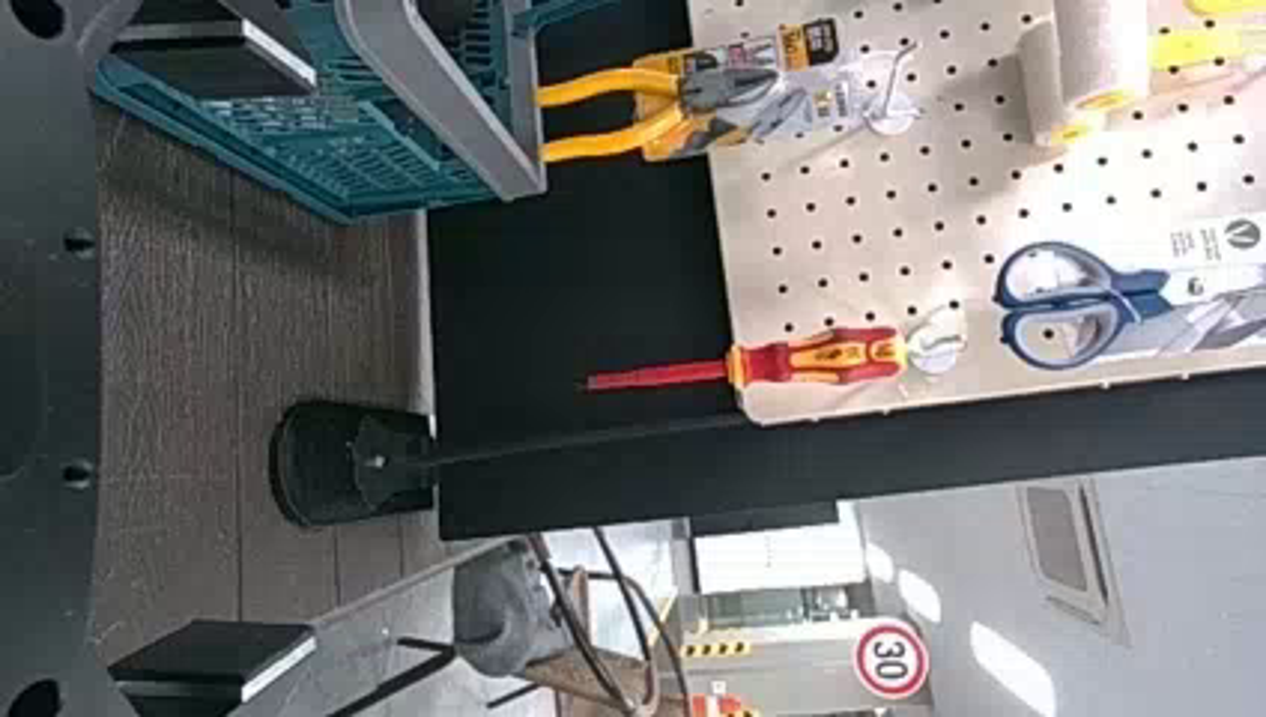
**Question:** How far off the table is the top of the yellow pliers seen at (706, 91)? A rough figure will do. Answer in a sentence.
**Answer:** The top of the yellow pliers seen at (706, 91) is 30 centimetres above the table.

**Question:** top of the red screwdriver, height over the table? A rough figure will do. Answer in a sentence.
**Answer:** Measured up from the table, the highest point of the red screwdriver is at 35 centimetres.

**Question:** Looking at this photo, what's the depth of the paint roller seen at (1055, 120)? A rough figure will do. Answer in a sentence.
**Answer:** The paint roller seen at (1055, 120) appears at a camera distance of 42 centimetres.

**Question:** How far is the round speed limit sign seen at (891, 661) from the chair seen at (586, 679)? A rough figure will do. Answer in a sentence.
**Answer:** Taking depth into account, the round speed limit sign seen at (891, 661) and the chair seen at (586, 679) are 341 centimetres apart.

